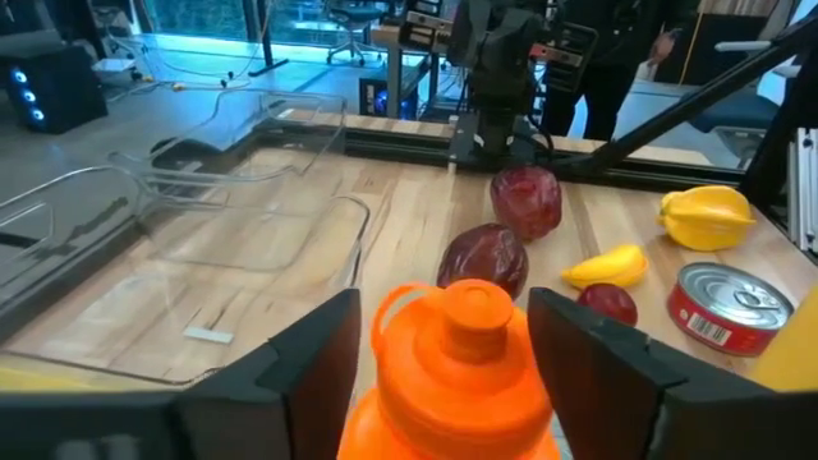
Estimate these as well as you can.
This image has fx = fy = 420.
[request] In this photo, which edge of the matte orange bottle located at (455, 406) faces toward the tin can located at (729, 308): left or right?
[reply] right
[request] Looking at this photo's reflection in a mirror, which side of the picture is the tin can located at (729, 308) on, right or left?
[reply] left
